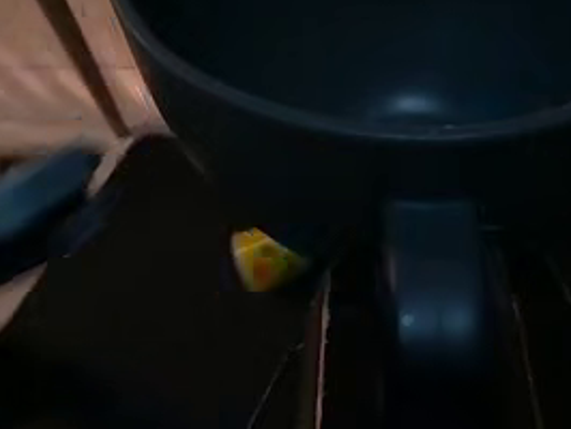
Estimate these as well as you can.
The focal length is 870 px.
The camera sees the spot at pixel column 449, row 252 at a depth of 0.094 meters.
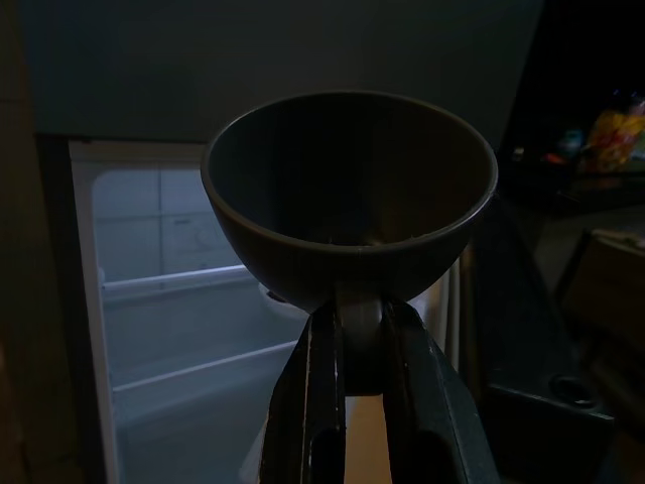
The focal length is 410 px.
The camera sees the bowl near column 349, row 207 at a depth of 0.180 meters.
